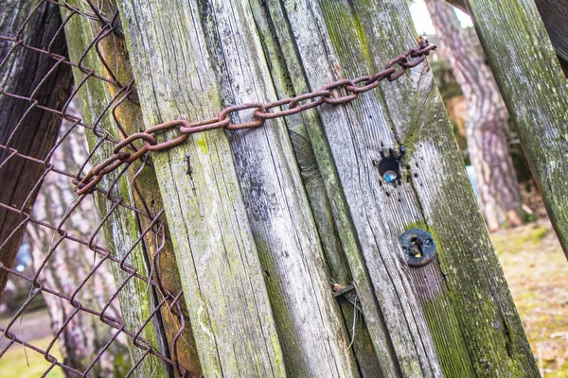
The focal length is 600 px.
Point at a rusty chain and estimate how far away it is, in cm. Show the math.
Pixel: (257, 116)
Edges: (75, 181), (435, 45)
Size in the image = sqrt((435 - 75)^2 + (181 - 45)^2) = 385 px
Actual size: about 48.6 cm
Depth = focal length * actual size / size in the image = 600 * 48.6 / 385 = 75.7 cm
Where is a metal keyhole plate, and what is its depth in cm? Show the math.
Pixel: (417, 247)
Edges: (412, 229), (423, 266)
Size in the image = sqrt((423 - 412)^2 + (266 - 229)^2) = 39 px
Actual size: about 4.9 cm
Depth = focal length * actual size / size in the image = 600 * 4.9 / 39 = 75.4 cm
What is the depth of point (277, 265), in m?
0.74
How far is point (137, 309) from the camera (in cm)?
85.3
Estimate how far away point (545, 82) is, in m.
0.80
